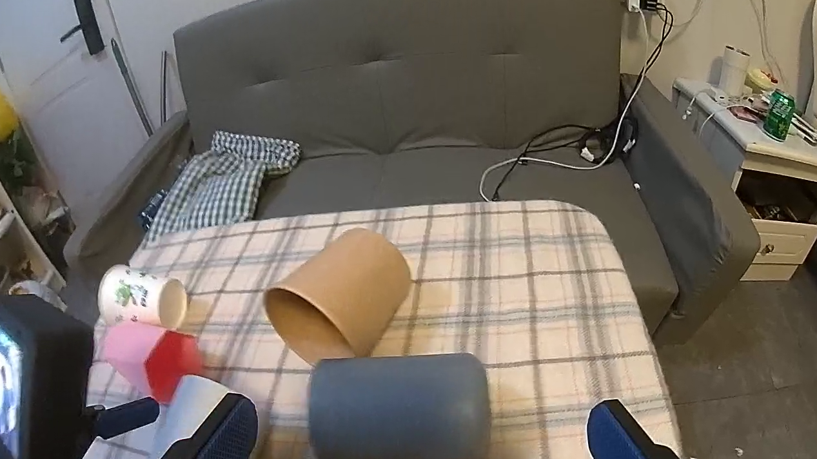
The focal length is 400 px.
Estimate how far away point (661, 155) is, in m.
0.650
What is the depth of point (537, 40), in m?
0.742
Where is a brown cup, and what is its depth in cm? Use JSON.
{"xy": [336, 306], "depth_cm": 24.7}
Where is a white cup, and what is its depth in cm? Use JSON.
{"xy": [128, 294], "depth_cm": 30.6}
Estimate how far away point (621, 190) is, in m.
0.758
